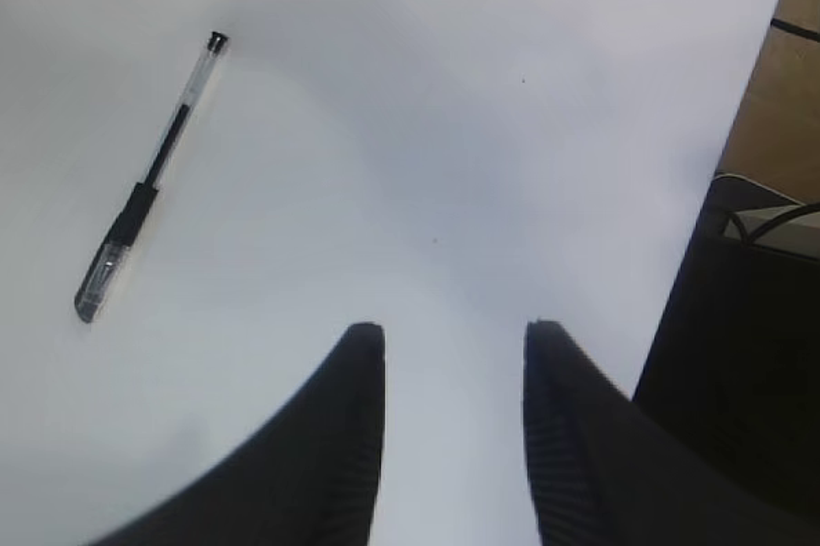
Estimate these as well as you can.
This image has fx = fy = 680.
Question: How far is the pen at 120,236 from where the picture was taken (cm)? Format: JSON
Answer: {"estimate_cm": 32.0}

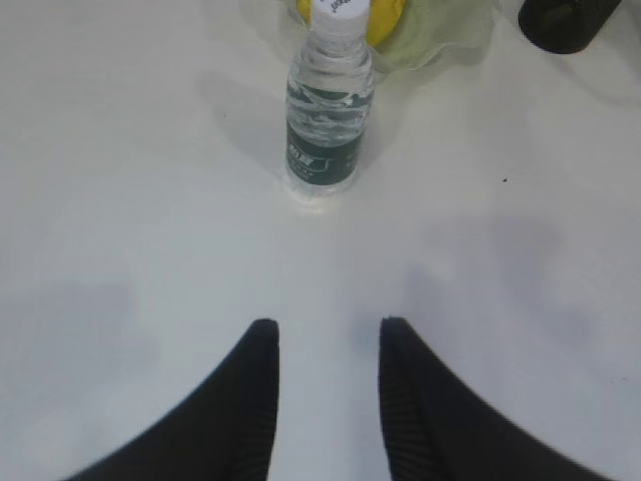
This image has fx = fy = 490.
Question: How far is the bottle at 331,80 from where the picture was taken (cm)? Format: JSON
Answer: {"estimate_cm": 29.4}

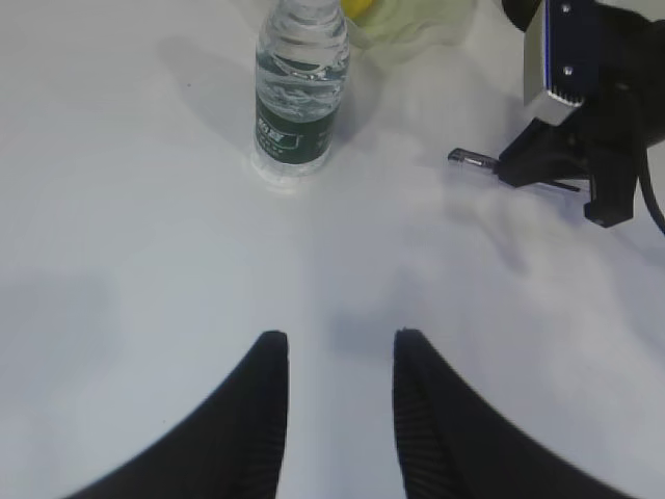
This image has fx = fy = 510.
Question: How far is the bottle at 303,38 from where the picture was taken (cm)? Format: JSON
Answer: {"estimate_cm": 28.0}

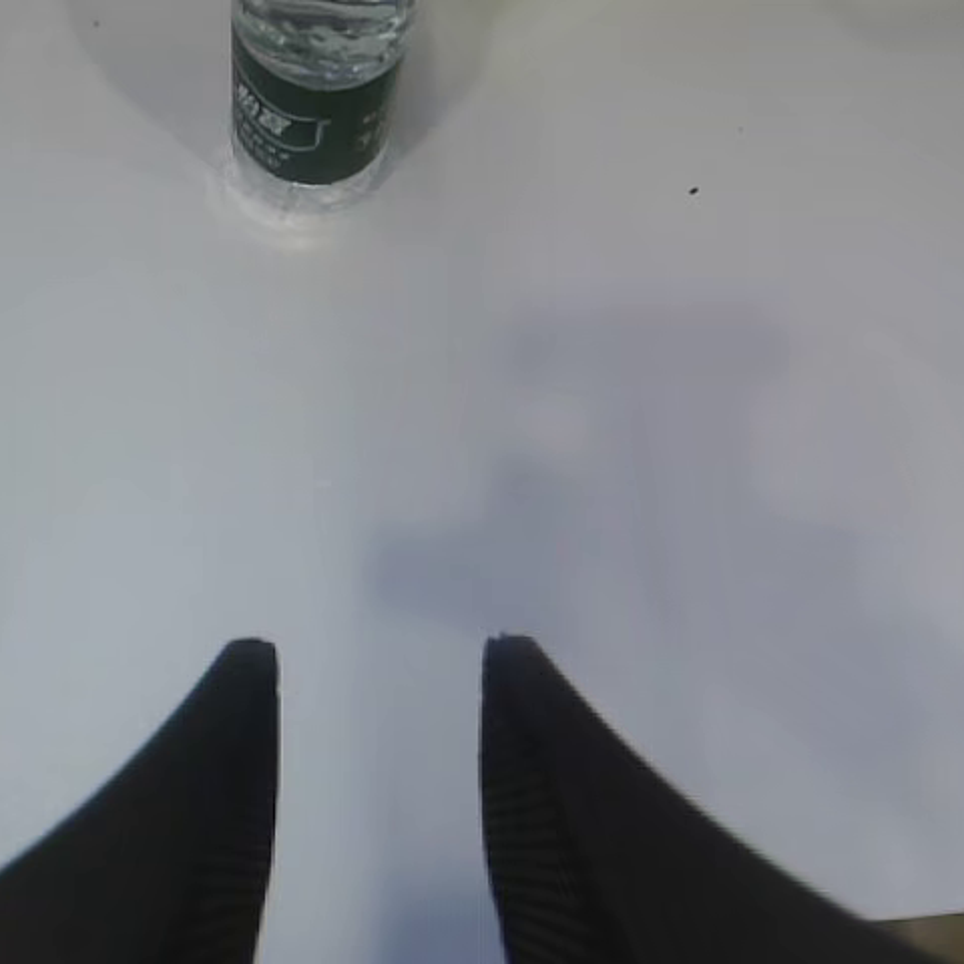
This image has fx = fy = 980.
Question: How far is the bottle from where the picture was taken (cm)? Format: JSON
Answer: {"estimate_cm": 30.2}

